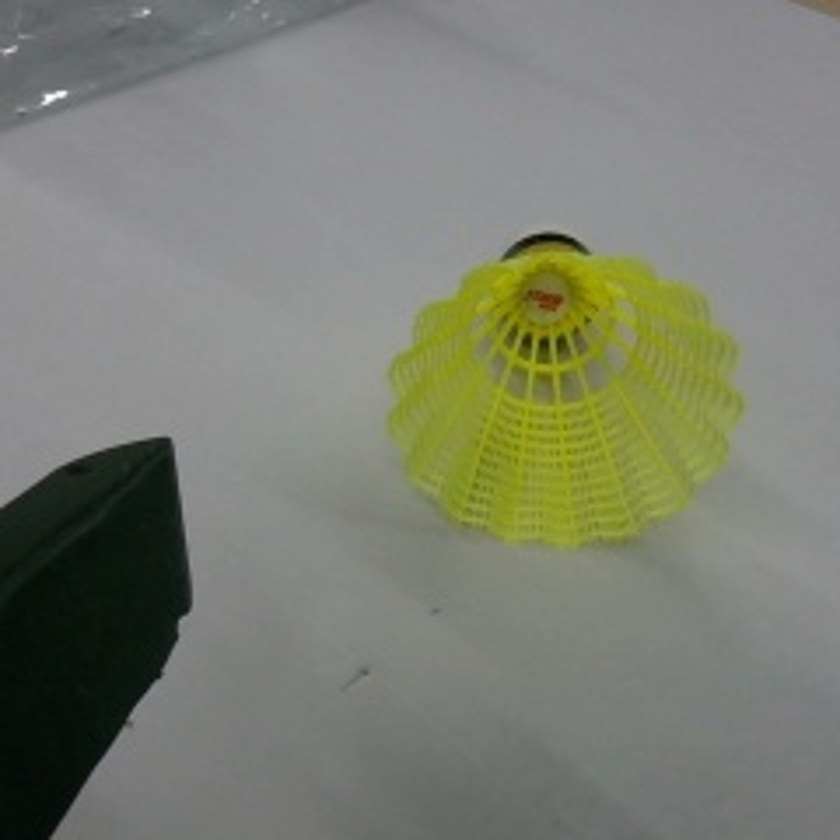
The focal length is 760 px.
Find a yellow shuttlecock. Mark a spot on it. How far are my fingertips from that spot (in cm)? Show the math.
Where the fingertips would meet: at (548, 463), depth ≈ 11.2 cm
Yellow shuttlecock: at (568, 400), depth ≈ 17.7 cm
Ahead = object depth - fingertip depth = 17.7 - 11.2 = 6.5 cm
Right of the fingertips ≈ 1.0 cm
Down from the fingertips ≈ -1.1 cm
Total distance = √(ahead² + right² + down²) = √(6.5² + 1.0² + (-1.1)²) = 6.7 cm
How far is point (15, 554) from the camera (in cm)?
6.1
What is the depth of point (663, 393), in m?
0.158
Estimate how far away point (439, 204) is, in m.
0.233
